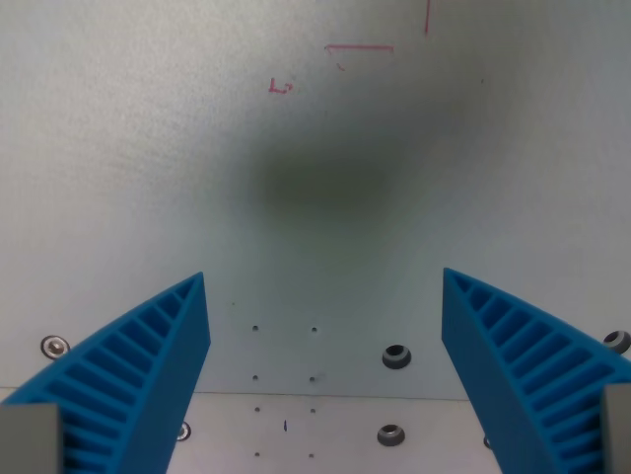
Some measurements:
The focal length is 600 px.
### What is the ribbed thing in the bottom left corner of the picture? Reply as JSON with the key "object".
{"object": "blue gripper finger"}

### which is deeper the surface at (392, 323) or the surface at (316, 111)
surface at (392, 323)

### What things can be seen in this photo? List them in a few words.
Blue gripper fingers, pale surface, red marks, small holes, round fittings

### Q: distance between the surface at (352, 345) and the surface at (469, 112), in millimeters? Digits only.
151

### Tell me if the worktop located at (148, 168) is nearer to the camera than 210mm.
nope

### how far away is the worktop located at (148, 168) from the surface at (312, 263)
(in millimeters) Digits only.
103

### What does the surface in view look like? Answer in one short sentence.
It is a smooth, pale grey surface with a few red marks and some small holes.

